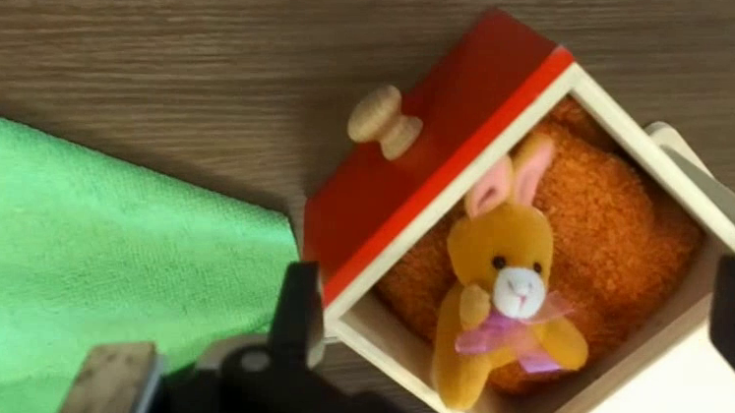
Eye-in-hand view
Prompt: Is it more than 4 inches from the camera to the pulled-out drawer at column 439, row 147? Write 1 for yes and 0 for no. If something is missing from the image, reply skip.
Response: 1

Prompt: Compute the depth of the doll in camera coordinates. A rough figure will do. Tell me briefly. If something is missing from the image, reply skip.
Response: Looking through the camera, the doll is about 10 inches away.

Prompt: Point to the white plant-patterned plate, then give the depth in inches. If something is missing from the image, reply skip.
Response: skip

